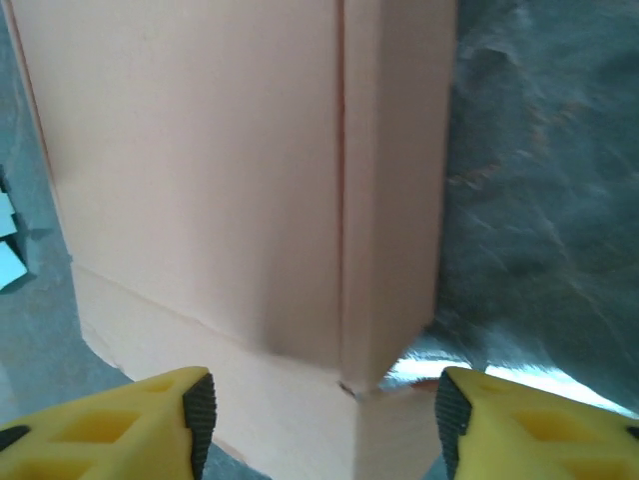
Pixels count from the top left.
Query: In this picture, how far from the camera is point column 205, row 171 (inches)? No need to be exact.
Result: 4 in.
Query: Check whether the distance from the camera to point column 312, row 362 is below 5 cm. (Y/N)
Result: N
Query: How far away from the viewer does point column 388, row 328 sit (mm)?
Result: The depth is 92 mm.
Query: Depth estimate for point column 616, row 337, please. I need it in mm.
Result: Maybe 87 mm.
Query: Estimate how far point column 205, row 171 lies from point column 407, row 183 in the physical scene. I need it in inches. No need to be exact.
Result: Close to 2 in.
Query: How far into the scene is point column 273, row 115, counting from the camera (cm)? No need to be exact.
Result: Approximately 8 cm.
